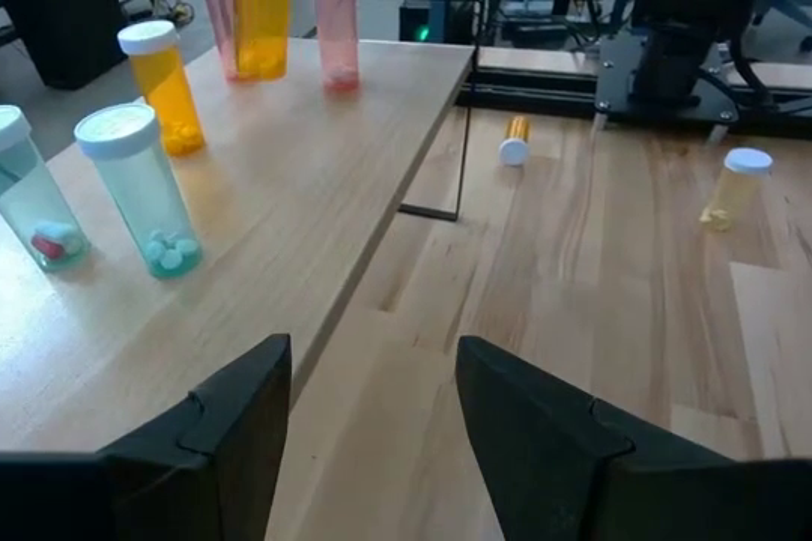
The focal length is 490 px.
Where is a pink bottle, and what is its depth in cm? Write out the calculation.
Pixel: (343, 75)
Endpoints: (319, 46), (357, 44)
Span in the image = √((357 − 319)² + (46 − 44)²) = 38 px
Actual span ≈ 2.2 cm
Depth = focal length × actual span ÷ span in the image = 490 × 2.2 ÷ 38 = 28.4 cm
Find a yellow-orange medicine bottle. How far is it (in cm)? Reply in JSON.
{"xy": [149, 38], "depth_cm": 22.1}
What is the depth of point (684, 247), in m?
0.377
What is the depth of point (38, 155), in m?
0.185
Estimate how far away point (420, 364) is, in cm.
32.4
